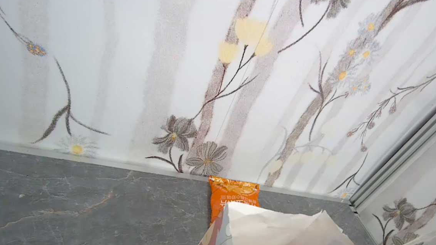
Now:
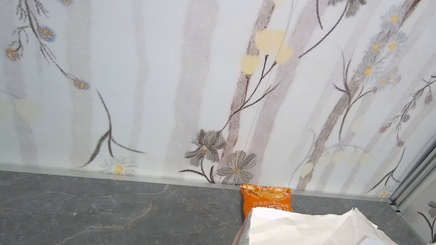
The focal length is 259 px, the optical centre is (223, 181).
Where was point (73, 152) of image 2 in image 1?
[22, 125]
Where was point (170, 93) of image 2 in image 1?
[140, 73]
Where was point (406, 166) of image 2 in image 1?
[367, 171]
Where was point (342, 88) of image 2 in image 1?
[316, 89]
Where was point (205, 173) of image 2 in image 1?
[173, 162]
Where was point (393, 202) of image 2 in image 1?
[352, 204]
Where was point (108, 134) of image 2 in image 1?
[66, 109]
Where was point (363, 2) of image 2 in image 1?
[344, 5]
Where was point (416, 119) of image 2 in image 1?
[380, 127]
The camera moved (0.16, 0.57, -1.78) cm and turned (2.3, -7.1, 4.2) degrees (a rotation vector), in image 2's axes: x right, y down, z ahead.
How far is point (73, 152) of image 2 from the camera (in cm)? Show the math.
In image 1: (22, 125)
Lens distortion: small
Corrected for the turn = (22, 125) rotated by (-2.3, 7.1, -4.2) degrees = (67, 152)
Parallax in x = 67 - 73 = -6 px, too small to triangulate
Estimated depth ≈ 54.1 cm
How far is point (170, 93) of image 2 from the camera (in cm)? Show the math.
In image 1: (140, 73)
Lens distortion: small, but non-square pixels can throw off triangulation
Estimated depth ≈ 51.6 cm
